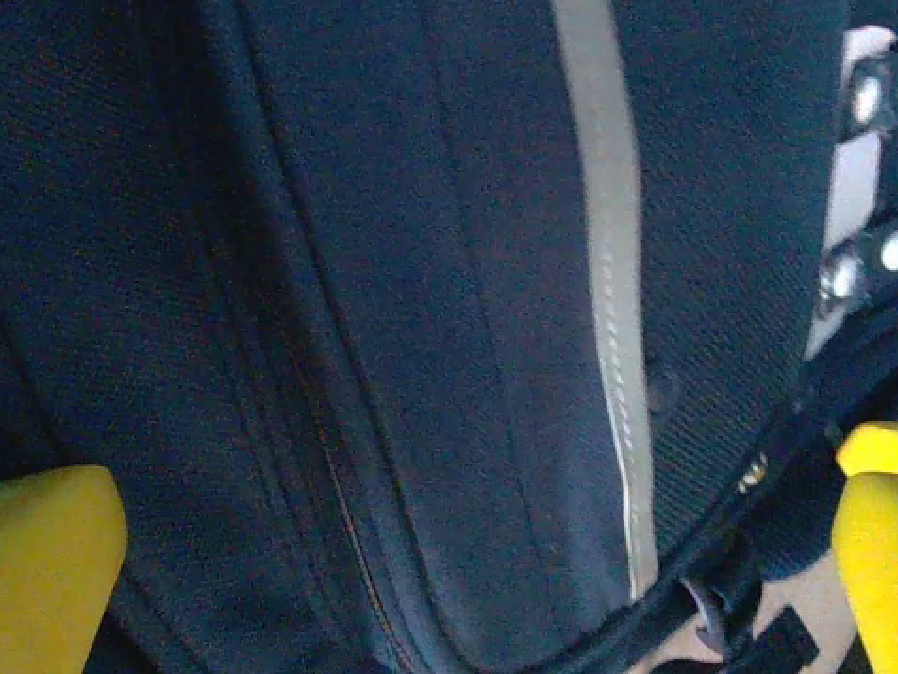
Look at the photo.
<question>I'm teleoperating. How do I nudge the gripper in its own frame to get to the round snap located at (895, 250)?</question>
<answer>147 mm right, 47 mm down, 162 mm forward</answer>
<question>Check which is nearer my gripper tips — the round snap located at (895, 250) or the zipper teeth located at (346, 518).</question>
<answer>The zipper teeth</answer>
